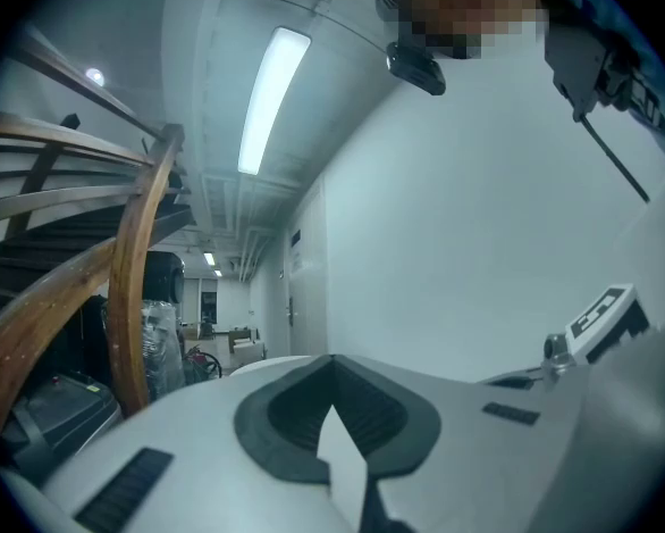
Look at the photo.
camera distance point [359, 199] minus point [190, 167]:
-28.0 cm
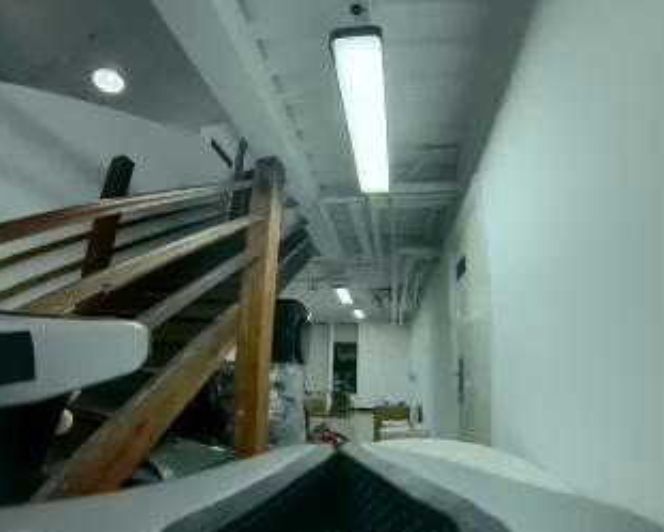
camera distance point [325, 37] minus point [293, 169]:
-69.1 cm
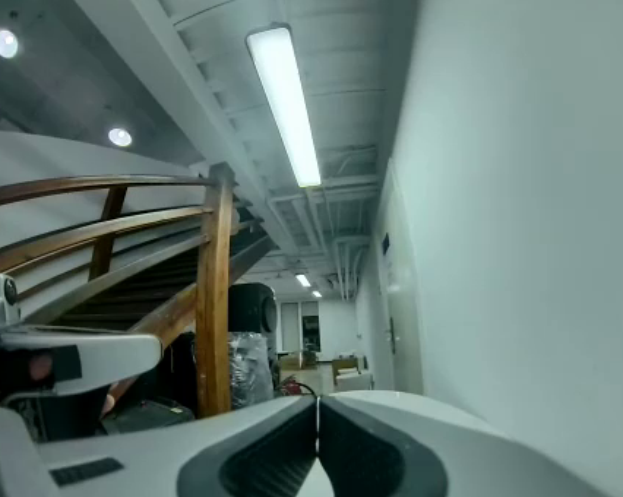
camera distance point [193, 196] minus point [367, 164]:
127.0 cm
